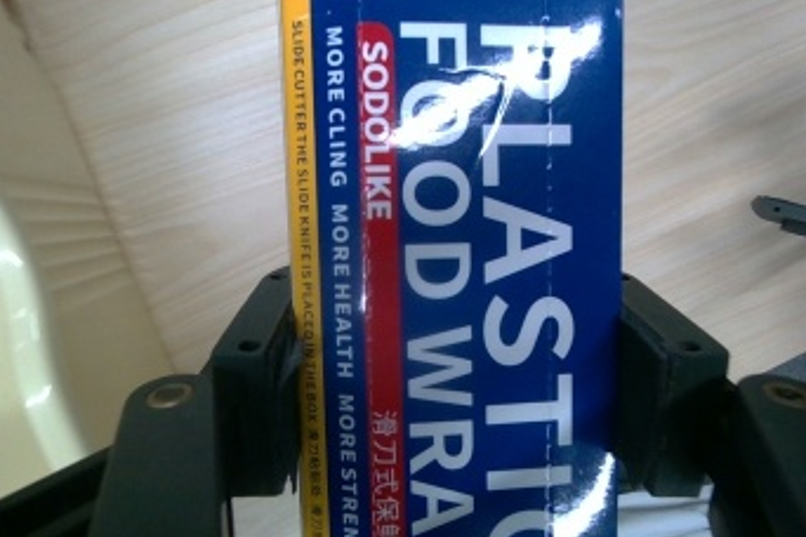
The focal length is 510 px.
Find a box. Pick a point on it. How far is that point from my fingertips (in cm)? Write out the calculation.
Where the fingertips would meet: pixel (437, 302), depth ≈ 11.4 cm
Box: pixel (453, 81), depth ≈ 7.9 cm
Ahead = object depth - fingertip depth = 7.9 - 11.4 = -3.5 cm
Right of the fingertips ≈ 0.0 cm
Down from the fingertips ≈ -3.6 cm
Straight-line distance = √(ahead² + right² + down²) = √((-3.5)² + 0.0² + (-3.6)²) = 5.0 cm
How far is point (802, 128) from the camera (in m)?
0.37
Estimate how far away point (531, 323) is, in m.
0.08
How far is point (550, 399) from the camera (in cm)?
8.4
